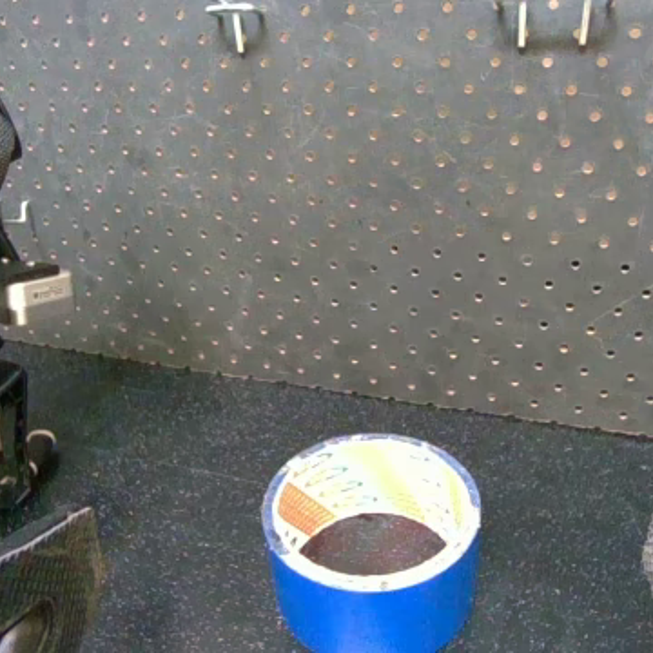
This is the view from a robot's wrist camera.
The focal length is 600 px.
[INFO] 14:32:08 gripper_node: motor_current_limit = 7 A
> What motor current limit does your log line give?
7 A
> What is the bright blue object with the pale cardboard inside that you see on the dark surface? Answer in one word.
Tape
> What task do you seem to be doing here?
Possibly reaching for an object
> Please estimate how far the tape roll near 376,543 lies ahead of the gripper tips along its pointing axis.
140 mm
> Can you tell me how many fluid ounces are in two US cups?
Two US cups hold 16 US fluid ounces.
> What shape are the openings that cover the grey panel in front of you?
Small and round
